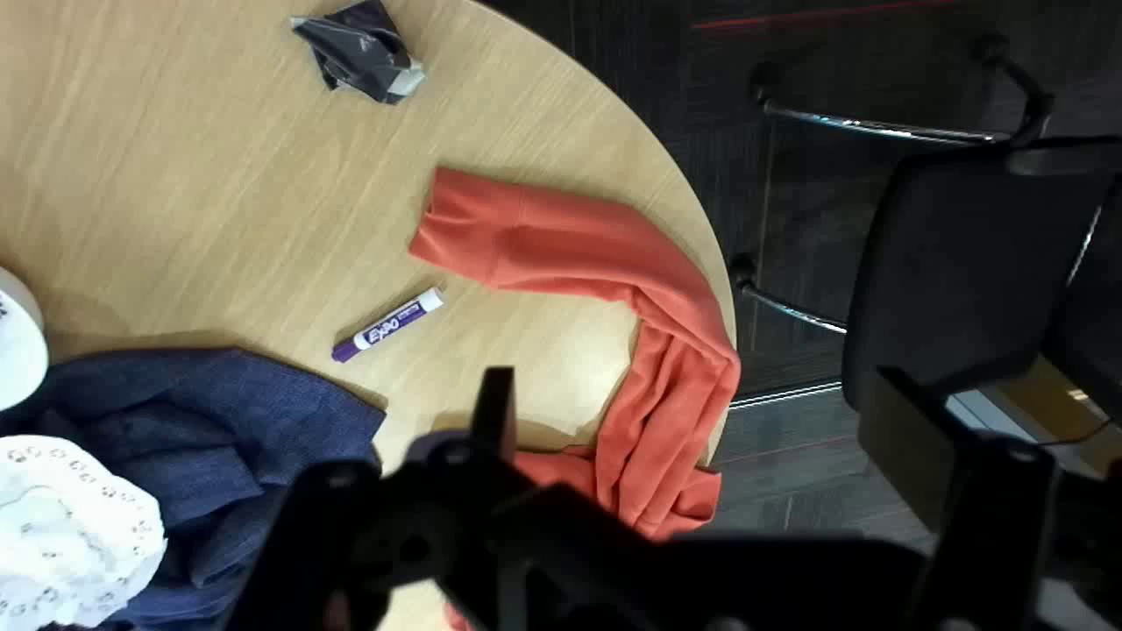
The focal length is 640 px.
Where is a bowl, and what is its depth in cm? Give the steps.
Location: (18, 350)
Edge pixels: (24, 283), (24, 400)
Span in the image = 400 - 283 = 117 px
Real span ≈ 9.2 cm
Depth = focal length · real span / span in the image = 640 · 9.2 / 117 = 50.3 cm
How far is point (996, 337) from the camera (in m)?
1.271
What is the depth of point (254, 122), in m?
0.495
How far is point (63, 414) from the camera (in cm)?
56.5
